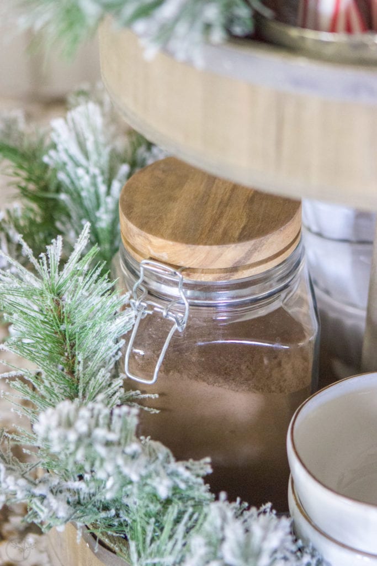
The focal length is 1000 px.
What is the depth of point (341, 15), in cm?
41.6
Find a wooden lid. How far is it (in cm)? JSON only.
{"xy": [206, 223], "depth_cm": 53.0}
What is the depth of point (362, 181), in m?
0.39
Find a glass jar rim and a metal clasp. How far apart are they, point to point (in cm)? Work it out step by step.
Glass jar rim: pixel (214, 288), depth ≈ 53.2 cm
Metal clasp: pixel (155, 307), depth ≈ 54.8 cm
Gap across the image ≈ 3.4 cm
Depth gap = 54.8 - 53.2 = 1.6 cm
Total distance = √(gap across the image² + depth gap²) = √(3.4² + 1.6²) = 3.8 cm
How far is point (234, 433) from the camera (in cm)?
56.0
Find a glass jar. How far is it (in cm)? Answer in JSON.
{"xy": [224, 363], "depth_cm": 53.9}
